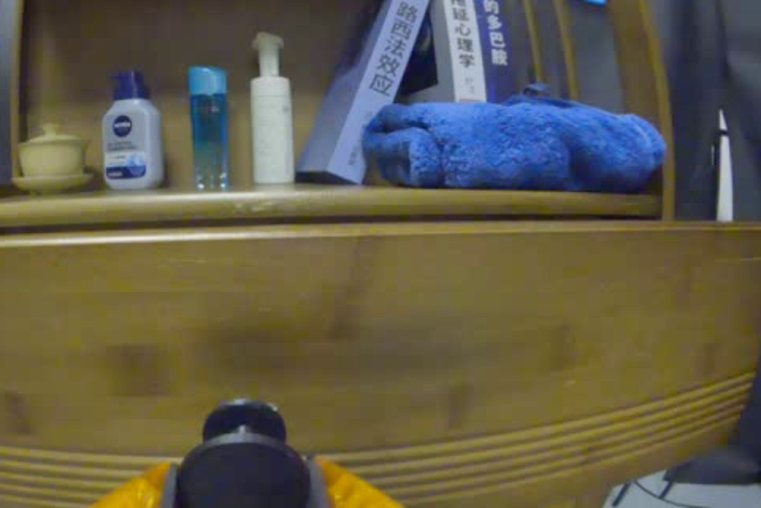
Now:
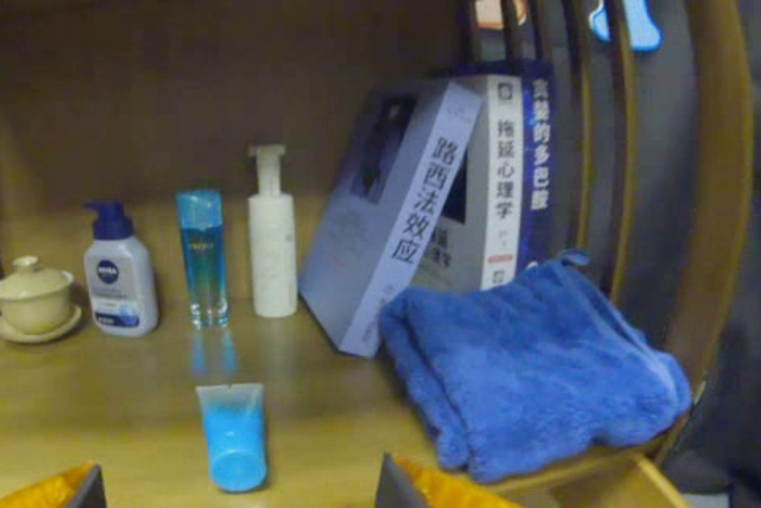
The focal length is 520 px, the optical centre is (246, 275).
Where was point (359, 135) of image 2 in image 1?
[347, 40]
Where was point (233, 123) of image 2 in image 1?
[242, 37]
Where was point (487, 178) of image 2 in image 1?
[447, 37]
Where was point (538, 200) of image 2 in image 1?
[497, 57]
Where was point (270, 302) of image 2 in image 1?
[268, 169]
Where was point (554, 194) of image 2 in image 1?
[512, 57]
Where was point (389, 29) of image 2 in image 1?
out of view
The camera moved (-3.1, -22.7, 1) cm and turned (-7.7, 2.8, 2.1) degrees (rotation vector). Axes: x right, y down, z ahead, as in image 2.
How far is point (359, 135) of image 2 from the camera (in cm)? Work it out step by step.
Same point in image 1: (347, 40)
Lens distortion: too large to triangulate
Estimated depth ≈ 49.8 cm
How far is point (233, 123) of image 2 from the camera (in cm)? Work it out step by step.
Same point in image 1: (242, 37)
Lens distortion: too large to triangulate
Estimated depth ≈ 50.3 cm
